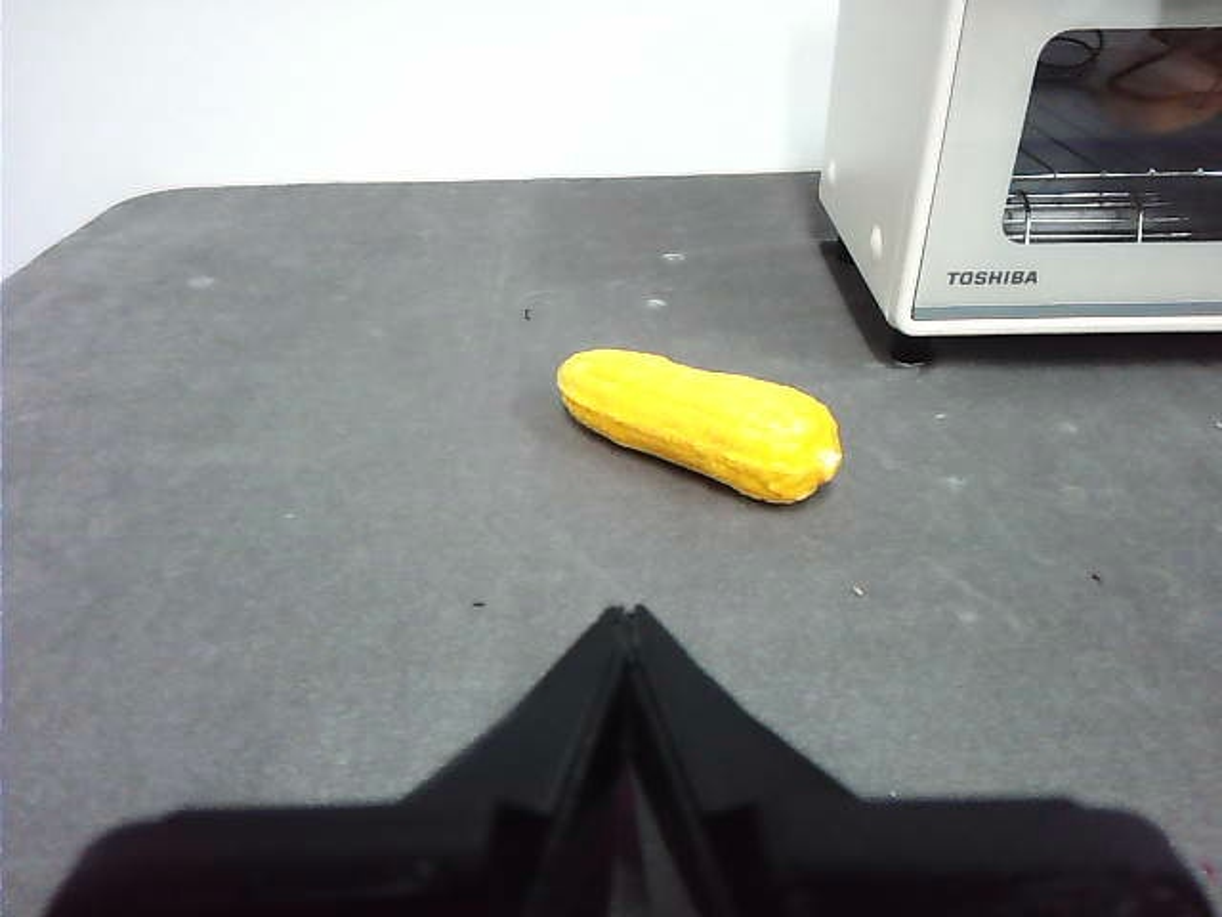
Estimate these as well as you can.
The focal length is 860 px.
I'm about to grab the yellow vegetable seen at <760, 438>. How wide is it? 4.1 centimeters
